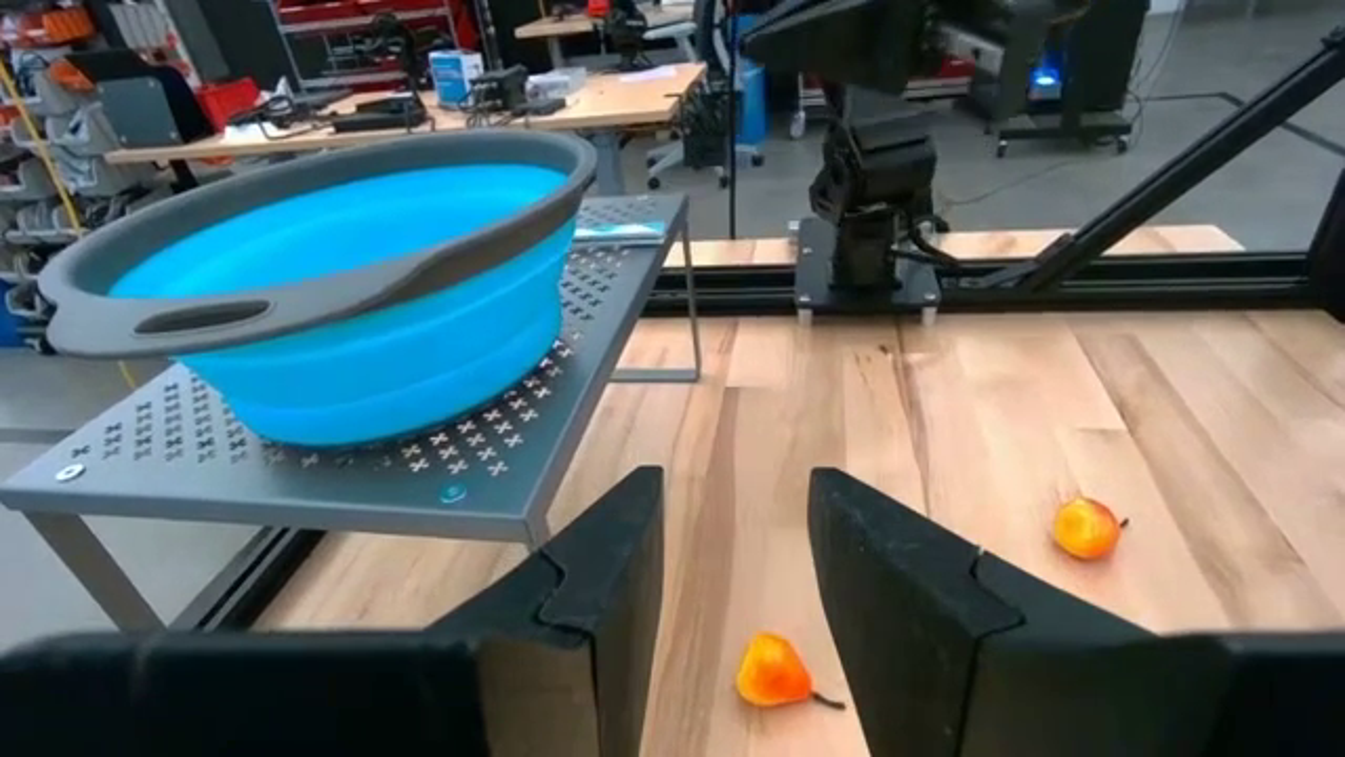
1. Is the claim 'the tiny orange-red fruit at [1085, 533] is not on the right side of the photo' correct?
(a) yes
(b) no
(b) no
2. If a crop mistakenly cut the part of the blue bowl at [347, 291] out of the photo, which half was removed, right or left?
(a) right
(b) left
(b) left
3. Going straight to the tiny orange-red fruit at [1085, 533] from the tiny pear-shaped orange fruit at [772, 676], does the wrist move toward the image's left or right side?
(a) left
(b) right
(b) right
